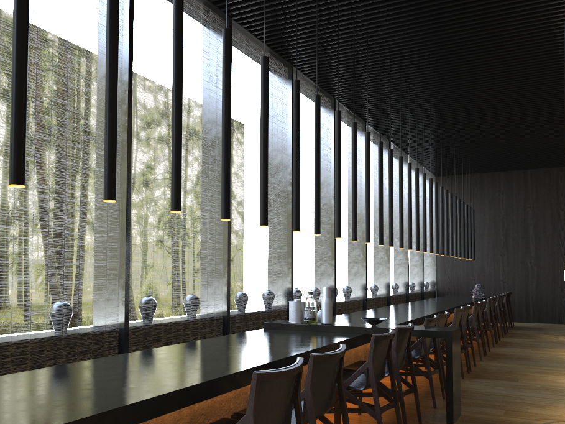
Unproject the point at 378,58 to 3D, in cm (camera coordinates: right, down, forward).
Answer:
(121, -192, 705)

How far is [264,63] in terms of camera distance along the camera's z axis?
13.6 ft

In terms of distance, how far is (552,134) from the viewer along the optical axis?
35.3ft

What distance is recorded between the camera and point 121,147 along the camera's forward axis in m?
4.51

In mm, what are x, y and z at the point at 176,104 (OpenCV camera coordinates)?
(-603, -606, 3178)

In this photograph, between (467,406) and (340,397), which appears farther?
(467,406)

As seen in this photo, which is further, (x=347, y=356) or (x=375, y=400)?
(x=347, y=356)

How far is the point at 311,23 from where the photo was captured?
612 centimetres

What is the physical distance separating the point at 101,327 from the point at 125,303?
27 centimetres

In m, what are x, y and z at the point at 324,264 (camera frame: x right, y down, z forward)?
(0.63, 0.78, 8.17)

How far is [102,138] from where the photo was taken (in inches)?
182

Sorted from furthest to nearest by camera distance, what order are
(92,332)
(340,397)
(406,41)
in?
(406,41) → (92,332) → (340,397)

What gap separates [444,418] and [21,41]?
13.6ft

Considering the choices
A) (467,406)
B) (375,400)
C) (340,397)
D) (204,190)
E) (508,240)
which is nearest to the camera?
(340,397)

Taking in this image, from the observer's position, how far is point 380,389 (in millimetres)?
4023

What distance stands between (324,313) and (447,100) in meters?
4.96

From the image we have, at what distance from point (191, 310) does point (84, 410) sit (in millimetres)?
3261

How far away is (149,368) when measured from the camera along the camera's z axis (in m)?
3.02

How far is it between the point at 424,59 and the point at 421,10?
1.37m

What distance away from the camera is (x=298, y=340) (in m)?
4.33

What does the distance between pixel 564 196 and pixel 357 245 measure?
23.7 ft

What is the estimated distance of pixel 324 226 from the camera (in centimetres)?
822

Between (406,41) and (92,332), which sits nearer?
(92,332)
